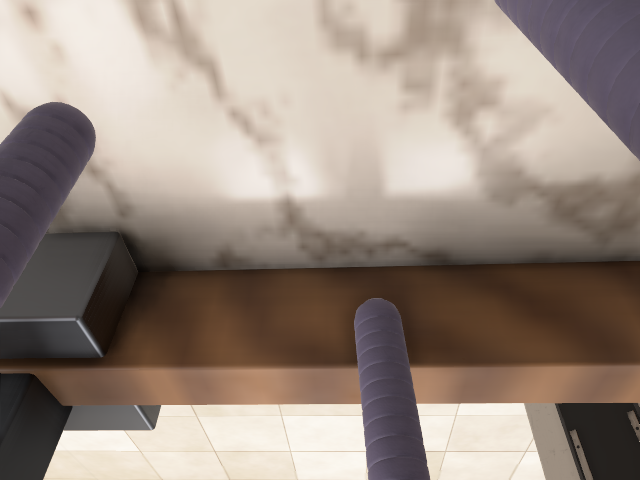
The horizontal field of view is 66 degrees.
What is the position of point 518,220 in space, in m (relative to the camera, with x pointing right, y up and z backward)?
(0.078, 0.008, -0.192)

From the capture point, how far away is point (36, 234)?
0.097 meters

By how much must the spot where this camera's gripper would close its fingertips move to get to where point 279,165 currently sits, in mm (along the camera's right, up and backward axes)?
(-14, 4, -38)

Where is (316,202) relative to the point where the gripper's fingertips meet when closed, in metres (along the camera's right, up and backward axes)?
(-0.001, -0.008, -0.049)

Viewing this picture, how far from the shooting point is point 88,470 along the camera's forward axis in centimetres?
281.1

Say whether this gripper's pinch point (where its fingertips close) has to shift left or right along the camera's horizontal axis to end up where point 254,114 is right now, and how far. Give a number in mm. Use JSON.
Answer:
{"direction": "left", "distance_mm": 21}

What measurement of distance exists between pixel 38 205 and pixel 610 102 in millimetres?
101

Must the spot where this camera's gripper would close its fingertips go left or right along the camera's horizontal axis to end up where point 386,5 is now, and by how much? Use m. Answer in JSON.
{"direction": "right", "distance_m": 0.019}

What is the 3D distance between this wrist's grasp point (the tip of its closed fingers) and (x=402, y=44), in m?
0.044

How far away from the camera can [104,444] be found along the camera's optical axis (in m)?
2.548

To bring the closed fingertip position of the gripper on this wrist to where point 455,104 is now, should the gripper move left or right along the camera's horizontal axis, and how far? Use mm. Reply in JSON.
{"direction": "right", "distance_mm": 44}

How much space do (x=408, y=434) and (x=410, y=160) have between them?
91 mm

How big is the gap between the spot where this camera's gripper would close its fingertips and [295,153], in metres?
0.036

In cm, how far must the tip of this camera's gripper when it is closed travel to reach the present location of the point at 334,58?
3.4

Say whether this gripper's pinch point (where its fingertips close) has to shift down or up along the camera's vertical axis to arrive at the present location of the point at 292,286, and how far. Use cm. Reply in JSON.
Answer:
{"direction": "down", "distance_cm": 4.2}

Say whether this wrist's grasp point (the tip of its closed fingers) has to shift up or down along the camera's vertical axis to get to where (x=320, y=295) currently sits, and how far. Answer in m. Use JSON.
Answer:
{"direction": "down", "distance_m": 0.046}

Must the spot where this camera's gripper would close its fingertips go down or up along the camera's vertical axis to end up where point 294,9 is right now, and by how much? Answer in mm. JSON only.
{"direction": "up", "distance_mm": 43}

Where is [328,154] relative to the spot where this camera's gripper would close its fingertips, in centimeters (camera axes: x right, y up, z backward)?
(0.4, 0.7, -3.4)

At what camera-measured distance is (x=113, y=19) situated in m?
0.142
